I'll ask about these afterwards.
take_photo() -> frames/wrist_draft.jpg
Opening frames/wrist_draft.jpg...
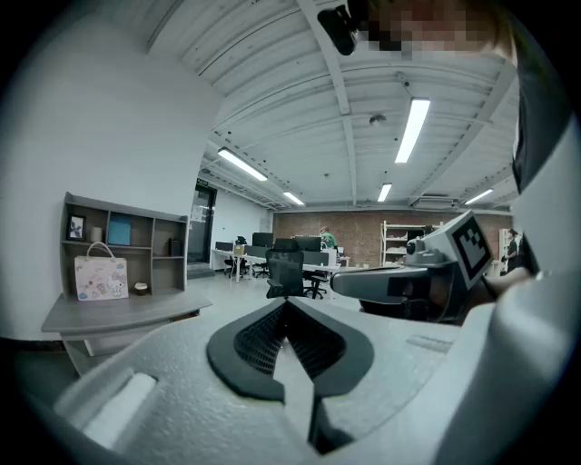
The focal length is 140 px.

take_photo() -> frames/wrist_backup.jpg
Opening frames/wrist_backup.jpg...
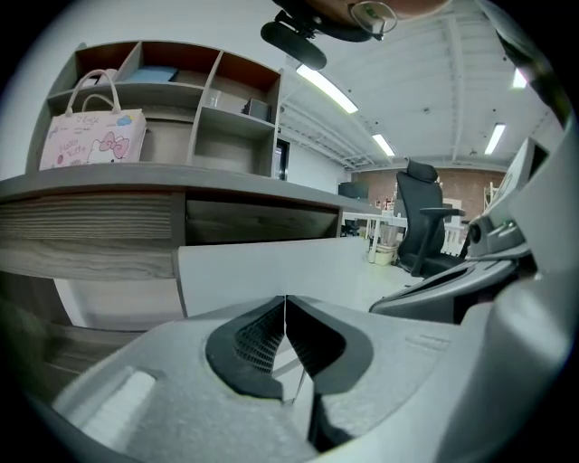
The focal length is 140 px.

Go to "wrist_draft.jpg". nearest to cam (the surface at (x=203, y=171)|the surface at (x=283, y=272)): surface at (x=283, y=272)
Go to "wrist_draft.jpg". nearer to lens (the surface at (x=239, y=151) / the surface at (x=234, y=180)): surface at (x=239, y=151)
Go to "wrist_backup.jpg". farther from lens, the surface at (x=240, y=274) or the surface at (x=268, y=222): surface at (x=268, y=222)
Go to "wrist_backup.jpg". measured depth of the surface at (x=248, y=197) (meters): 0.12
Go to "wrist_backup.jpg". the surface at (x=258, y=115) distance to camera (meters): 0.40
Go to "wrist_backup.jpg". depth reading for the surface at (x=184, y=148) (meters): 0.35
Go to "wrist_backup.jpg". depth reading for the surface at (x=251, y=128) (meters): 0.40
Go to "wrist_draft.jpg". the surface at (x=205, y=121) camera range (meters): 1.06
